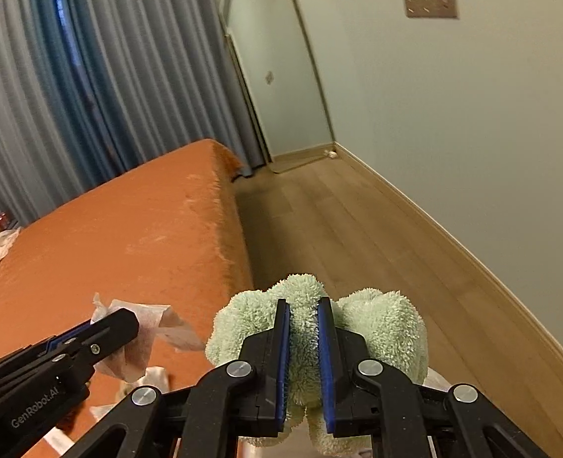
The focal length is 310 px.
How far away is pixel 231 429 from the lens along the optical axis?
6.1cm

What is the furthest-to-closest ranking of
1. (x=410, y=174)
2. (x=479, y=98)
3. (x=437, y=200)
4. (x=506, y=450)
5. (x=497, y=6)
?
(x=410, y=174) > (x=437, y=200) > (x=479, y=98) > (x=497, y=6) > (x=506, y=450)

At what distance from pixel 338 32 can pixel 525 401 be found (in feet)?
5.78

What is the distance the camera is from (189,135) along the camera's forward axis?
1.94 meters

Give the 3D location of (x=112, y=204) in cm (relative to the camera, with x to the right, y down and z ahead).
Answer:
(-72.4, -10.5, 117.1)

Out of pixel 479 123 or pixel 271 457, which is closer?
pixel 271 457

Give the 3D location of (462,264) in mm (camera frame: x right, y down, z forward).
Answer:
(694, 137, 1036)

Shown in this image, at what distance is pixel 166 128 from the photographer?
1.88 meters

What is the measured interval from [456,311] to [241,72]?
1829 mm

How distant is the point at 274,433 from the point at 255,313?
2.11 inches

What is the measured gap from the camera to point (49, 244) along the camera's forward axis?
3.570 feet

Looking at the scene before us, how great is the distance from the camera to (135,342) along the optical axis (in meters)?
0.18

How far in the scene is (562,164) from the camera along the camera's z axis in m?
0.48

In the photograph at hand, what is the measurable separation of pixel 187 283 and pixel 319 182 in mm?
1361

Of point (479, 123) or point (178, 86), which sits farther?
point (178, 86)

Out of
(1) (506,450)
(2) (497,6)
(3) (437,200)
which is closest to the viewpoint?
(1) (506,450)

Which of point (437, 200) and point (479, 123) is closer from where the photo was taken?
point (479, 123)

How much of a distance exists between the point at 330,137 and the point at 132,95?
1.41m

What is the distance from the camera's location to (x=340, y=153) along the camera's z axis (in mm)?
2049

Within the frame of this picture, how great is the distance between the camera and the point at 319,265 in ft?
4.19

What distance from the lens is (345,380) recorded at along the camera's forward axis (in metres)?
0.07

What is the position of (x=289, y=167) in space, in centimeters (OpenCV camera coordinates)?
(5.3, -43.0, 212.9)

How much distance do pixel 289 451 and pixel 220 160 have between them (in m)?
1.20
